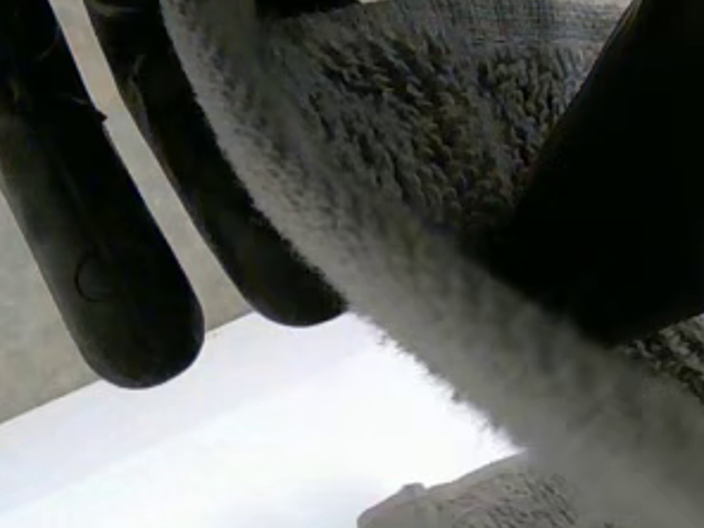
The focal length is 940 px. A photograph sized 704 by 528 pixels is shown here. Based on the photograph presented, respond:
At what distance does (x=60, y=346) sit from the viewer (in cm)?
52.3

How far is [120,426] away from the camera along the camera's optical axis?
1.417 feet

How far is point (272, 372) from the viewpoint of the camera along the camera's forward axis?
0.427 m

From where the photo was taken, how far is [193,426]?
0.393 metres

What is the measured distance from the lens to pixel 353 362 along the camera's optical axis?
397 millimetres

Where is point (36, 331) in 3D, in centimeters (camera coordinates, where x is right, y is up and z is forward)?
(-17.1, -3.8, 52.0)

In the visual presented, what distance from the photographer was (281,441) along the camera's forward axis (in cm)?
34.3

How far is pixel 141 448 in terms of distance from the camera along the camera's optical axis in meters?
0.391

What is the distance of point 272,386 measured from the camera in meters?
0.404

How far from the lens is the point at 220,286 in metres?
0.542
